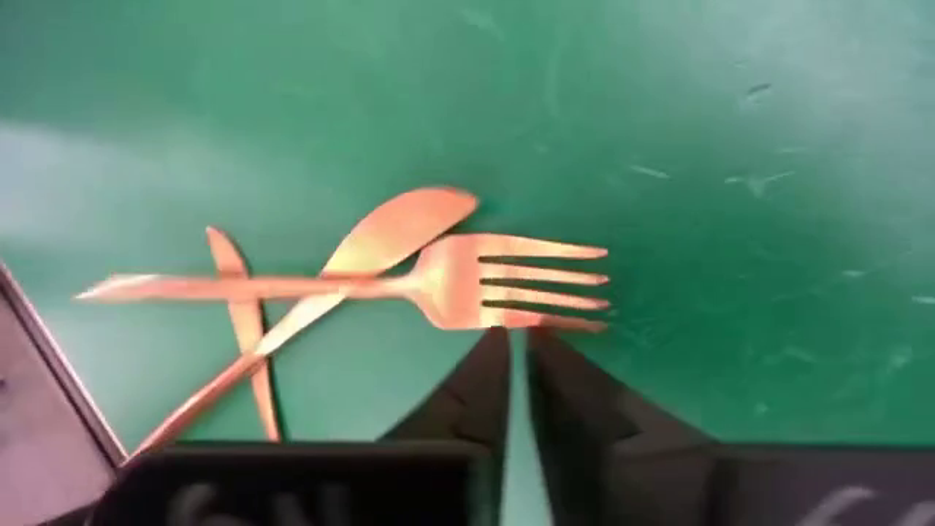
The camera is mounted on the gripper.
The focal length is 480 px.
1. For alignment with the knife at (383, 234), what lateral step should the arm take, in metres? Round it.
Left 0.03 m.
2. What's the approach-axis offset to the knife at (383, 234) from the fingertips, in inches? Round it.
1 in.
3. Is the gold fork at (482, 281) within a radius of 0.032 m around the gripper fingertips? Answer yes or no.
Yes.
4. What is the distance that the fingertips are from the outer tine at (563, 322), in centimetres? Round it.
1 cm.
